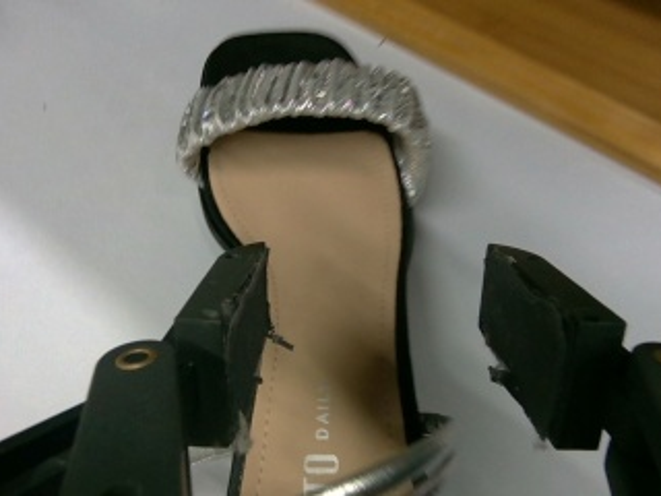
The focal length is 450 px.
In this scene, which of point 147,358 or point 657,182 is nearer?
point 147,358

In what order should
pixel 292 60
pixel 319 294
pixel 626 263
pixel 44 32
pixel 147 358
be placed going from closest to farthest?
pixel 147 358
pixel 319 294
pixel 626 263
pixel 292 60
pixel 44 32

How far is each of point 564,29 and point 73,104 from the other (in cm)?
24.3

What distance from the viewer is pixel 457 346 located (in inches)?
6.76

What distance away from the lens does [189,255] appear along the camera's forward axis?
0.191 metres

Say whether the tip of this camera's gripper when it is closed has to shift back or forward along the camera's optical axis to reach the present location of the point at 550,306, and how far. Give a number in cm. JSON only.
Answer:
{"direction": "back", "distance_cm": 3.8}

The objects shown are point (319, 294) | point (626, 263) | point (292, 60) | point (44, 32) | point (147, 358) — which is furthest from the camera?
point (44, 32)

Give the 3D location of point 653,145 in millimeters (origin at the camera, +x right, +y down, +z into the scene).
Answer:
(136, -43, 186)

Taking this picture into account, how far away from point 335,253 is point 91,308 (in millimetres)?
105

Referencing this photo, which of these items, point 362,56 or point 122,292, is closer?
point 122,292

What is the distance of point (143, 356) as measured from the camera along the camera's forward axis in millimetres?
67

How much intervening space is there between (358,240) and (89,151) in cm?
13.8

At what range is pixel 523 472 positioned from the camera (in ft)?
0.510

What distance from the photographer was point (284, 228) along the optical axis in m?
0.174

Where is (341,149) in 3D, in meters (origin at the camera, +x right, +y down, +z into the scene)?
(0.005, -0.041, 0.187)

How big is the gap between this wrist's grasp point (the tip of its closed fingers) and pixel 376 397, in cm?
3.9

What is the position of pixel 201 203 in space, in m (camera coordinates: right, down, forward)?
(-0.054, -0.019, 0.190)

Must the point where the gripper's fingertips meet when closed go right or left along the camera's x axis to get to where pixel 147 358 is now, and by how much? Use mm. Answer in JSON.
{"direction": "left", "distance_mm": 37}

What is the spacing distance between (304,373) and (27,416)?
0.118m

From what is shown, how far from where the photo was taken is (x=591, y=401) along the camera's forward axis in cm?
7.0

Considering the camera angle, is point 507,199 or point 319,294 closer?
point 319,294

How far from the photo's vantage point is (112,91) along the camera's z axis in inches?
8.81

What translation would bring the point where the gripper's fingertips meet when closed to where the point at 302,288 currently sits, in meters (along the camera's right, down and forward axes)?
(-0.020, 0.007, 0.042)

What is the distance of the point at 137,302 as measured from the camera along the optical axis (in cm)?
18.5

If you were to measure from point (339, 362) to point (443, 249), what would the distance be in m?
0.075

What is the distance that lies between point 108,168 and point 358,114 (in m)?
0.124

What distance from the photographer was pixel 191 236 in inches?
7.61
